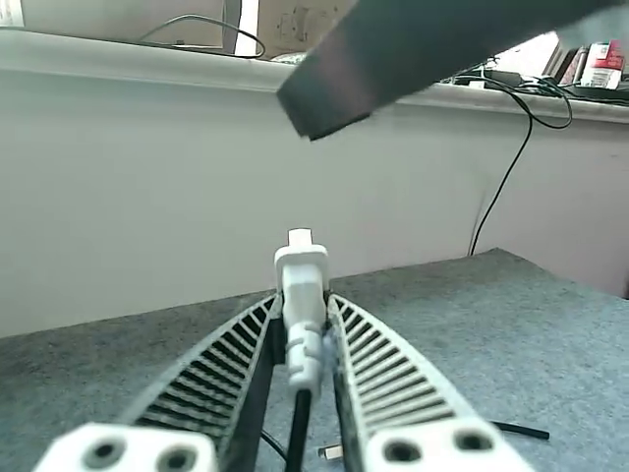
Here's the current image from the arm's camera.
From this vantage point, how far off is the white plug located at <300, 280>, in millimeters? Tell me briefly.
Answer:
In this image, the depth of the white plug located at <300, 280> is roughly 135 mm.
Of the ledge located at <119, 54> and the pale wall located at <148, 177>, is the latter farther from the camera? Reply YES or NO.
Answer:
YES
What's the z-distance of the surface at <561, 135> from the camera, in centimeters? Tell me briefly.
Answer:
The surface at <561, 135> sits 72.9 cm from the camera.
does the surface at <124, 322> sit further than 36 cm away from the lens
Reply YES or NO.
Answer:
YES
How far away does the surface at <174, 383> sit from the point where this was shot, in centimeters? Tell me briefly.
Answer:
From the lens, the surface at <174, 383> is about 9.7 cm away.
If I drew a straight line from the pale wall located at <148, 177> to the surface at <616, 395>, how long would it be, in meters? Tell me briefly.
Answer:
The distance from the pale wall located at <148, 177> to the surface at <616, 395> is 0.494 m.
